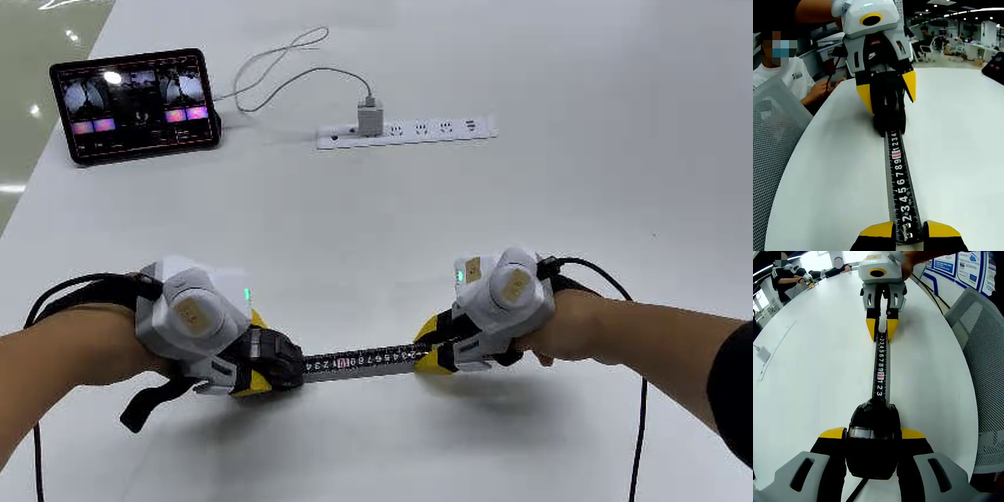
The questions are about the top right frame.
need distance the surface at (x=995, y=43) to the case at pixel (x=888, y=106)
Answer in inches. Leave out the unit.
215.2
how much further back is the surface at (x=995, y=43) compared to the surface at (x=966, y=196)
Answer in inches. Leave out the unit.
119.0
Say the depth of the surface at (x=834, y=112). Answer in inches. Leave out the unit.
13.4
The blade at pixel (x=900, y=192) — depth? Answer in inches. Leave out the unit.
5.1
